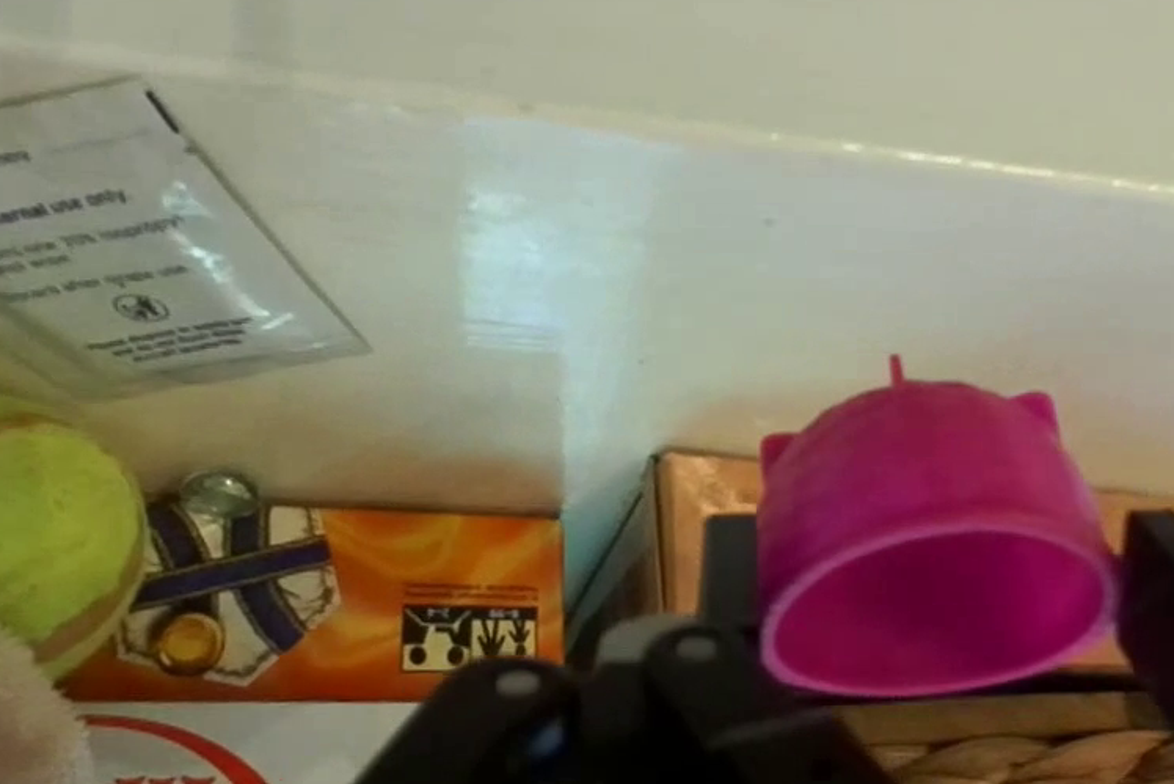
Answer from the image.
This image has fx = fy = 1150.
Operator: Is the pink bowl at pixel column 928, row 457 small enough across to fit a 11 cm opening? Return JSON.
Robot: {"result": true}
Operator: Which of the two, the alcohol-wipe sachet at pixel column 90, row 244 or the orange game box at pixel column 353, row 605, is further from the camera? Return JSON.
Robot: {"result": "orange game box"}
Operator: Calculate the distance from the woven basket at pixel column 1060, row 776 to the pink bowl at pixel column 928, row 457. [cm] Return JSON.
Robot: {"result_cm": 15.7}
